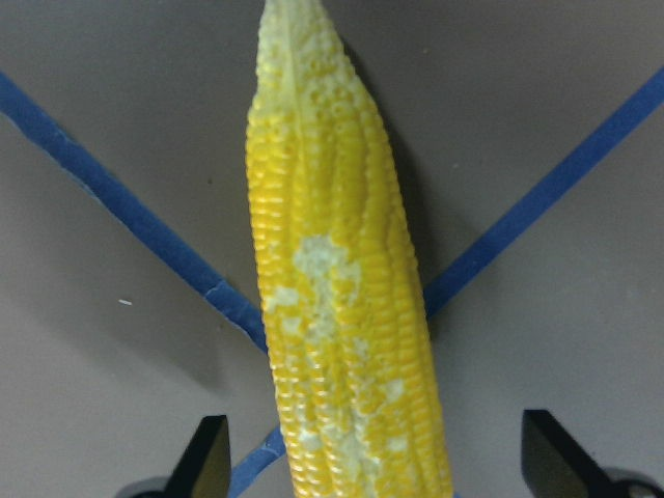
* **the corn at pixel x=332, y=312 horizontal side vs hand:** left
